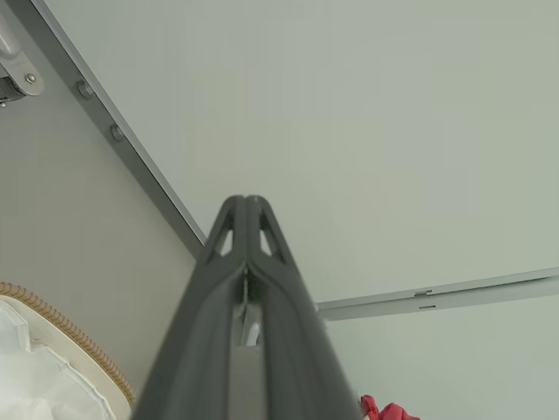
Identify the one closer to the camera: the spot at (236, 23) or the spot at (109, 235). The spot at (236, 23).
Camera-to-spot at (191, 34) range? Approximately 21.3 inches.
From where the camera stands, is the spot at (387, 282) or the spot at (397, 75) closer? The spot at (397, 75).
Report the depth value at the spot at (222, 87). Approximately 23.4 inches.
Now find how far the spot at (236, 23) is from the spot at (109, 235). Approximately 16.7 inches.
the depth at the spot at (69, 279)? Approximately 21.8 inches.
